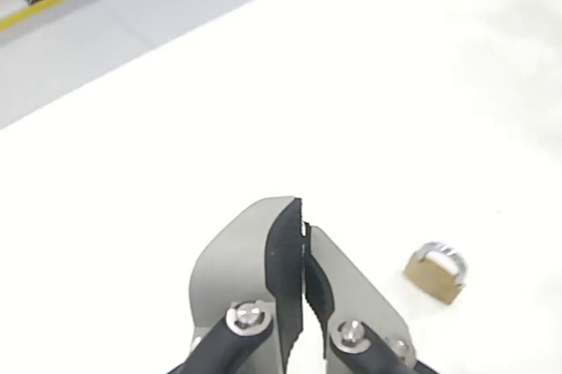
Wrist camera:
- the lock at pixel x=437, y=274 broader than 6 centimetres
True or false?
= False
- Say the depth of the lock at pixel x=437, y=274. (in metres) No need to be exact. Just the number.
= 0.29
